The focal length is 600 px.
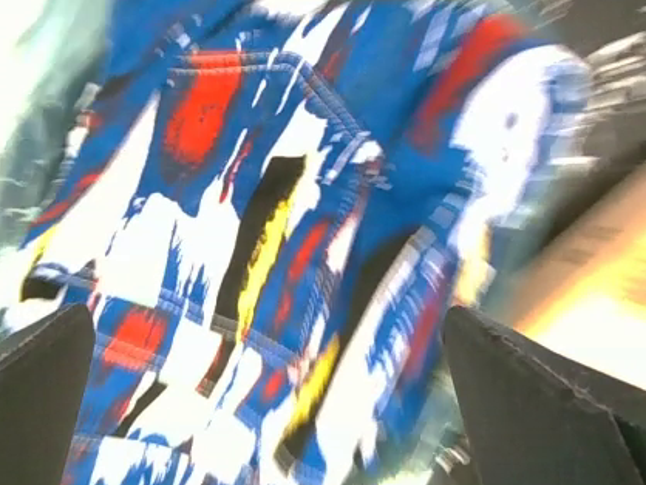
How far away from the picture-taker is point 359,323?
0.928 ft

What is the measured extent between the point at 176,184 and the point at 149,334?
0.08 meters

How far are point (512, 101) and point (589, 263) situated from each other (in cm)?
13.1

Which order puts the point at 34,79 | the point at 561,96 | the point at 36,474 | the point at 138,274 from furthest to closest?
the point at 138,274
the point at 561,96
the point at 34,79
the point at 36,474

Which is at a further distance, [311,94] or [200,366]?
[200,366]

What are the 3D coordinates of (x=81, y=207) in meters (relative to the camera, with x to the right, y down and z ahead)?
(-0.124, -0.018, 0.301)

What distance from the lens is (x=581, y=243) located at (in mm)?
386

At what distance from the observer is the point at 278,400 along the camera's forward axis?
12.03 inches

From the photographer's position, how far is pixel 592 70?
1.330 ft

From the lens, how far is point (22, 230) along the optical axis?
0.982ft

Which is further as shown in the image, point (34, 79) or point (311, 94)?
point (311, 94)

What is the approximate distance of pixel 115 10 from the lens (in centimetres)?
26.2

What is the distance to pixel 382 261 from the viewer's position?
0.931 feet

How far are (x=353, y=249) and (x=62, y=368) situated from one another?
188 millimetres

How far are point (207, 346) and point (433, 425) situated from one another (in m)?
0.12

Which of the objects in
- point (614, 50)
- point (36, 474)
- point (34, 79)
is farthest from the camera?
point (614, 50)

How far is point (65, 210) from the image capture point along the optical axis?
300 mm

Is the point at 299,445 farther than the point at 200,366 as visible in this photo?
No

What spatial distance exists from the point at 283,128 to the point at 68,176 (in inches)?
4.37

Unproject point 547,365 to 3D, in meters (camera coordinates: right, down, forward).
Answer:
(0.038, 0.021, 0.105)

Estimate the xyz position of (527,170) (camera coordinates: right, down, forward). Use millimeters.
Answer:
(100, -35, 302)

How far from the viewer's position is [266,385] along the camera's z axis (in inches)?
12.24

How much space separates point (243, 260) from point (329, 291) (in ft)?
0.17
